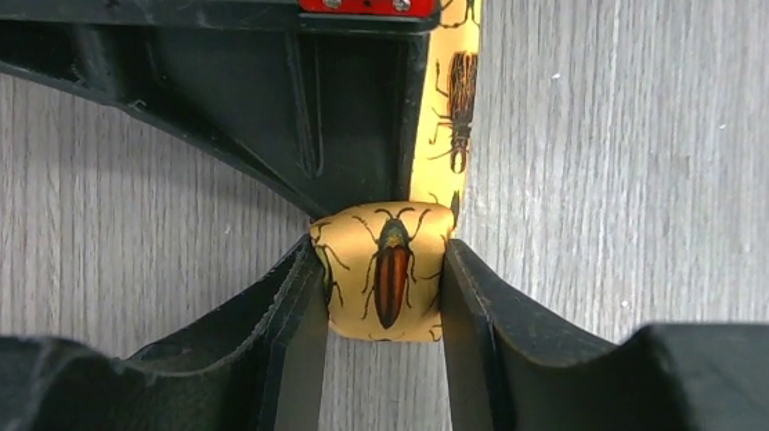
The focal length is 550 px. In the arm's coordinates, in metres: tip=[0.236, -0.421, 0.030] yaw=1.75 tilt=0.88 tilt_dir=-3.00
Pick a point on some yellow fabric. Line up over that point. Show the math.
Yellow fabric: at (364, 245)
Where the gripper would land: (383, 249)
Gap right in the picture: about -0.006 m
Gap up in the picture: about 0.003 m
Picture right, in the arm's axes = (cos(yaw), sin(yaw)) = (cos(1.75), sin(1.75)) = (-0.178, 0.984)
Picture up, in the arm's axes = (-sin(yaw), cos(yaw)) = (-0.984, -0.178)
Move = gap right * picture right + gap up * picture up = -0.006 * (-0.178, 0.984) + 0.003 * (-0.984, -0.178) = (-0.002, -0.006) m
Target = tip + move = (0.236, -0.421) + (-0.002, -0.006) = (0.234, -0.427) m
Length of the move = sqrt((-0.002)^2 + (-0.006)^2) = 0.006 m
Lined up before the move (within 0.02 m)? 0.006 < 0.02, so yes
